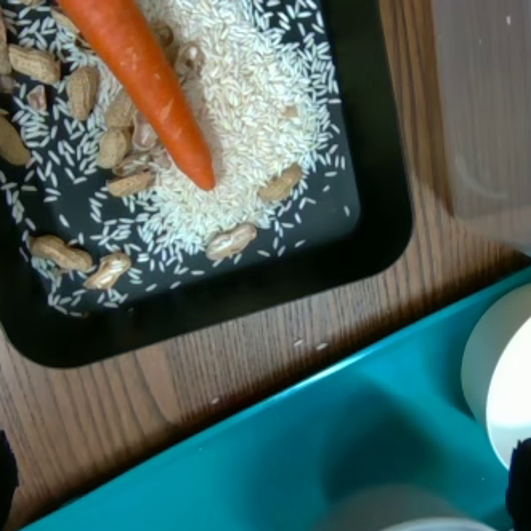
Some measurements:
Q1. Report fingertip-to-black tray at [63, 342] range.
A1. Something like 0.174m.

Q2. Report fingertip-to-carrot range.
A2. Something like 0.170m.

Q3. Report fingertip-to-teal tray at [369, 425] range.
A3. Something like 0.230m.

